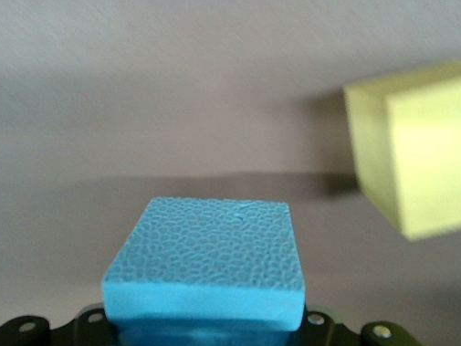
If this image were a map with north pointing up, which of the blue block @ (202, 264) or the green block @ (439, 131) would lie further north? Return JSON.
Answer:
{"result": "the green block"}
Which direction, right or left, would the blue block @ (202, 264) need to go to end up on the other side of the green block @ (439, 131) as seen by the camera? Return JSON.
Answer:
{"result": "right"}
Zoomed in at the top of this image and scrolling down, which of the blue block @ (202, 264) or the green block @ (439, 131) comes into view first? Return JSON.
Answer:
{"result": "the green block"}
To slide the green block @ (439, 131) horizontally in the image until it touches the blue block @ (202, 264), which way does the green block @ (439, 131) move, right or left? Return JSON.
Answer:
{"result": "left"}
